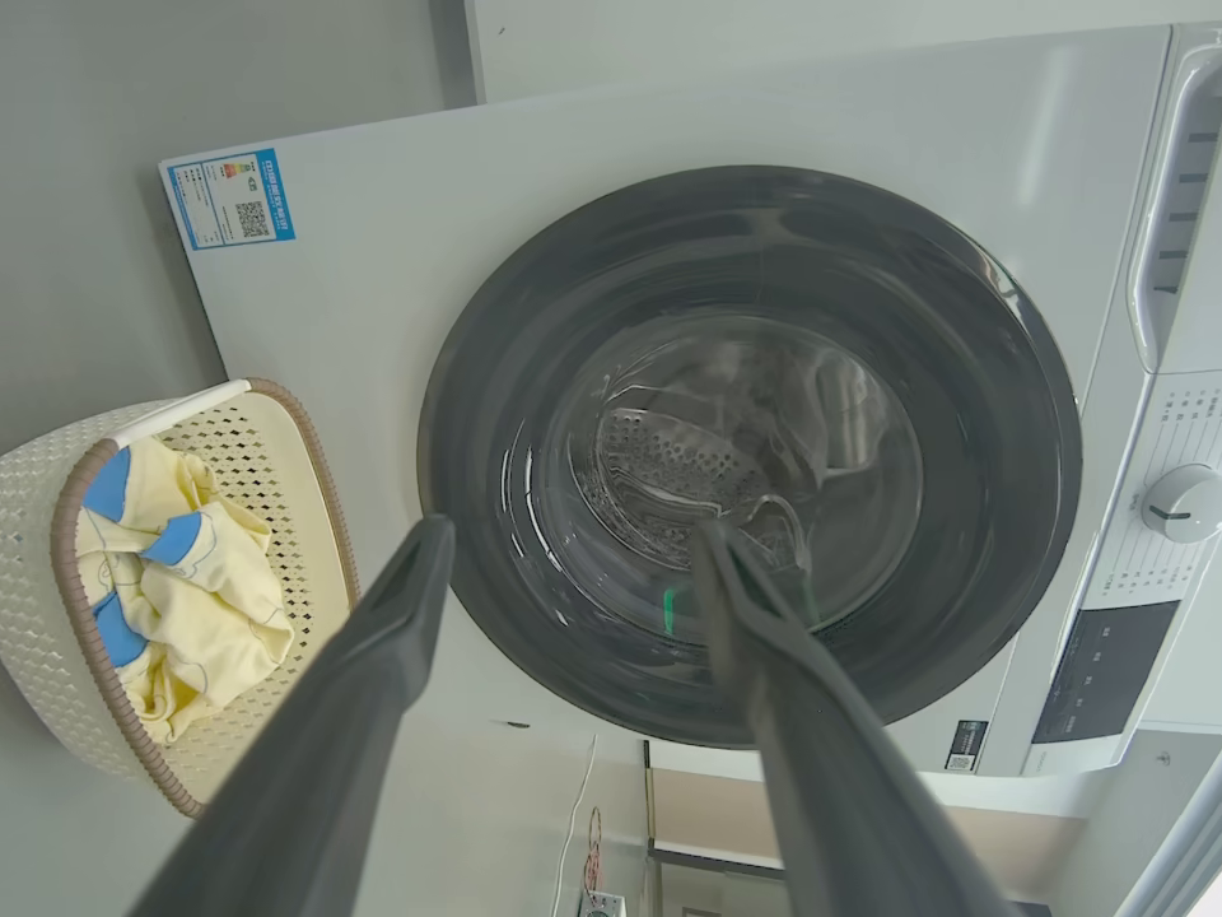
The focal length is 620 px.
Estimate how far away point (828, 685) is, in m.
0.071
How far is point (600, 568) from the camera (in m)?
0.616
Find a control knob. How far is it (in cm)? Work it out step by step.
Location: (1186, 502)
Endpoints: (1166, 536), (1211, 470)
Size in the image = √((1211 - 1166)² + (536 - 470)²) = 80 px
True size ≈ 5.7 cm
Distance from the camera = focal length · true size / size in the image = 620 · 5.7 / 80 = 44.2 cm
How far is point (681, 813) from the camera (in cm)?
494.7
